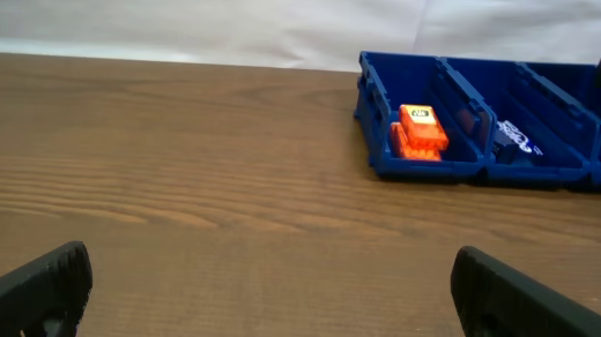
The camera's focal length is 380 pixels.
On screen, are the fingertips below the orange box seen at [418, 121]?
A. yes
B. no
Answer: A.
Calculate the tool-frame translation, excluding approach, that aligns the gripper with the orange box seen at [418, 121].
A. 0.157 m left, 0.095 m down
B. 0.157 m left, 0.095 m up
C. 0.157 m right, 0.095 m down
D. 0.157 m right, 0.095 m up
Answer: C.
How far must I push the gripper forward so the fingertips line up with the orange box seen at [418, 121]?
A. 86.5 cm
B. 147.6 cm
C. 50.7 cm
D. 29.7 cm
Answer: D.
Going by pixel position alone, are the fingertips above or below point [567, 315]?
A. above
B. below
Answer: A.
